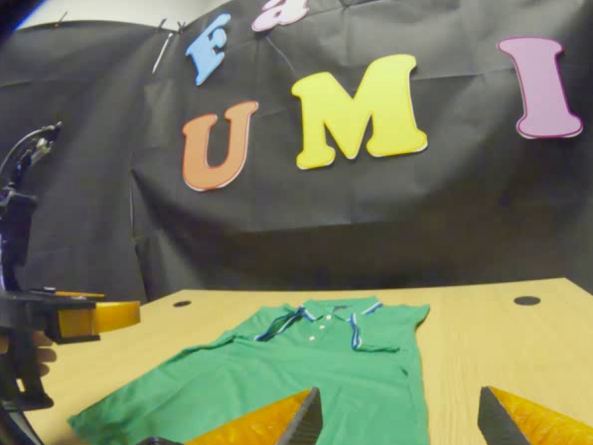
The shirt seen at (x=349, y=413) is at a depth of 286 mm.
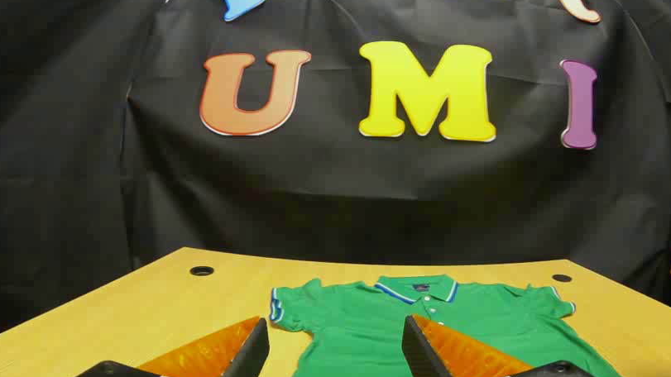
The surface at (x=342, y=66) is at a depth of 607 mm.
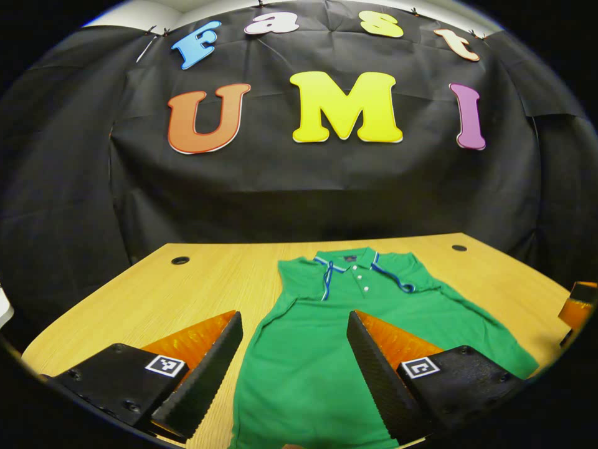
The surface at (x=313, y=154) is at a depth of 570 mm.
